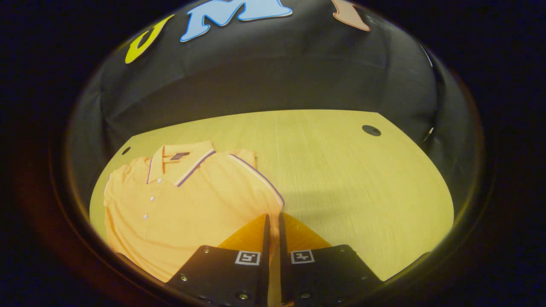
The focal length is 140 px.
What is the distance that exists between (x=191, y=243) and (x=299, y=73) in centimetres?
44.1

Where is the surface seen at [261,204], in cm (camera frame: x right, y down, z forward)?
(-1.4, 6.2, 14.8)

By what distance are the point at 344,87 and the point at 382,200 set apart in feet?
1.179

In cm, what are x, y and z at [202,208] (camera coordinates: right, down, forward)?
(-8.8, 7.2, 14.1)

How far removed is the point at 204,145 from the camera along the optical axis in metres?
0.255

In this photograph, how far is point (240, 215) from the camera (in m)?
0.137

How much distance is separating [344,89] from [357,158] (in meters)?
0.267

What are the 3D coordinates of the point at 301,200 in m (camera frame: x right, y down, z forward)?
(0.034, 0.061, 0.161)

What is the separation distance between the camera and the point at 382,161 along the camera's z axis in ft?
0.648

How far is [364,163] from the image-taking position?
7.88 inches

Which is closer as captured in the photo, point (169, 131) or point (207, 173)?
point (207, 173)

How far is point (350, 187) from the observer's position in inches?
6.57

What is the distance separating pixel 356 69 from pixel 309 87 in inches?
6.89

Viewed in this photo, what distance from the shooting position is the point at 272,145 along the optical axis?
255 mm

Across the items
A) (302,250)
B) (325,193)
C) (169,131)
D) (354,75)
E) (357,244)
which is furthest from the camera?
(169,131)

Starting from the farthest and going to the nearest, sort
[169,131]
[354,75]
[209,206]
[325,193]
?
[169,131], [354,75], [325,193], [209,206]

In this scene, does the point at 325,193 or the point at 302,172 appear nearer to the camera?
the point at 325,193

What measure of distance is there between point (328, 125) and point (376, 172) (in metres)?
0.176

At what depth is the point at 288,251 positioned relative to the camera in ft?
0.237

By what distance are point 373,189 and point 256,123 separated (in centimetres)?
30.0

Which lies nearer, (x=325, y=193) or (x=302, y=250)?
(x=302, y=250)

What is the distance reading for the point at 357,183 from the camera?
171mm

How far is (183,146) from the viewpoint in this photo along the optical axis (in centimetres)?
26.1
